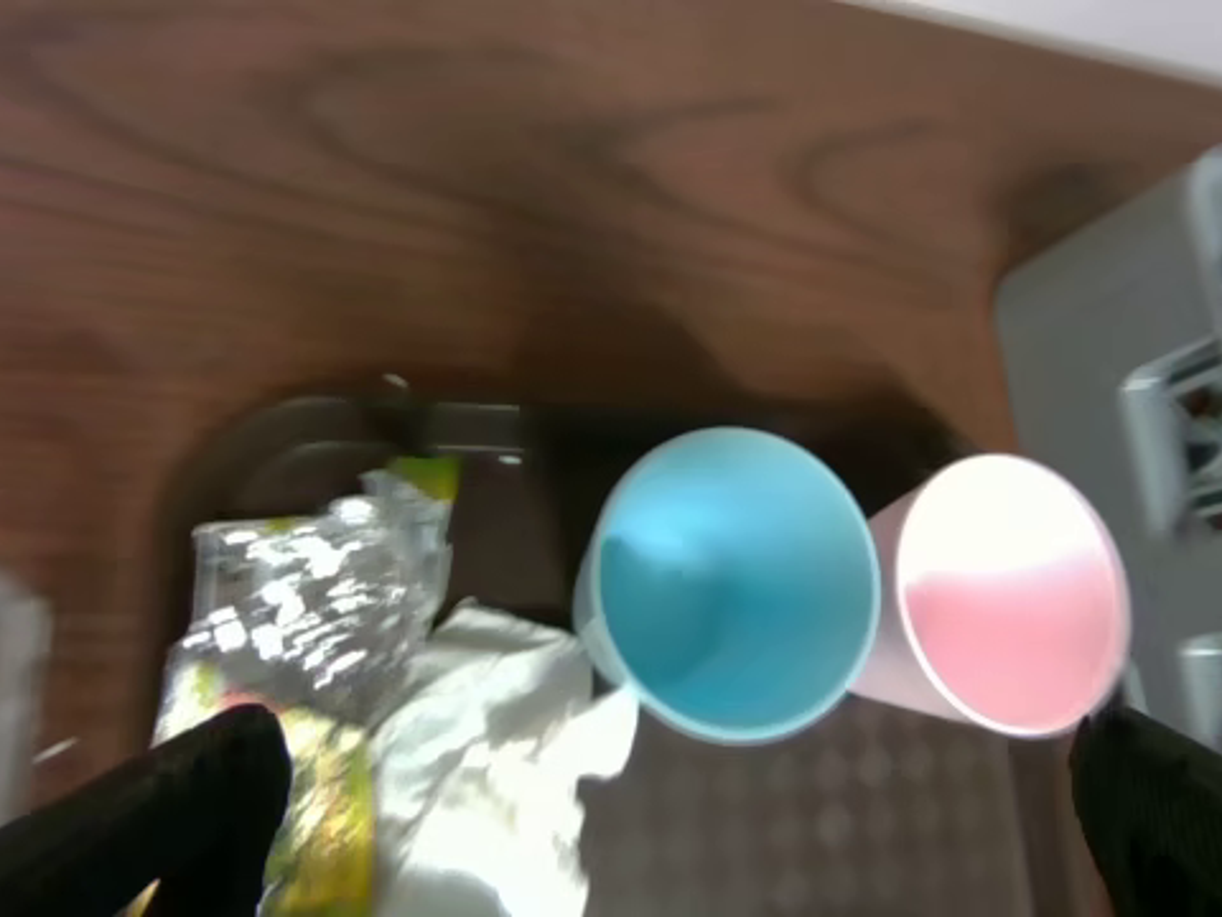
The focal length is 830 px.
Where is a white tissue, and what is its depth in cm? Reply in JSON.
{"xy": [497, 734], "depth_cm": 24.0}
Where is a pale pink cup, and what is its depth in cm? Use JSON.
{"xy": [1001, 638], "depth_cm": 25.9}
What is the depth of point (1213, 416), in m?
0.275
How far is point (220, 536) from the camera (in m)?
0.236
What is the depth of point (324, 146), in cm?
29.3
